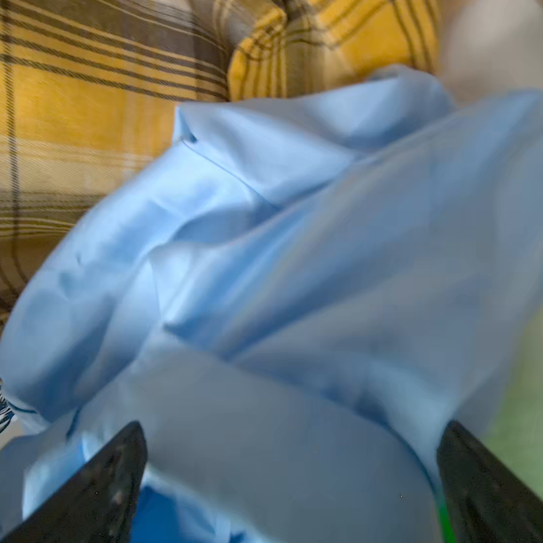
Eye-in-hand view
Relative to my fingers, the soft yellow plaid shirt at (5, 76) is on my left.
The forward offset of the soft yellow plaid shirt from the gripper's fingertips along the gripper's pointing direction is 4.7 inches.
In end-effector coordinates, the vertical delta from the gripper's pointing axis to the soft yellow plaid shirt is 3.4 inches up.
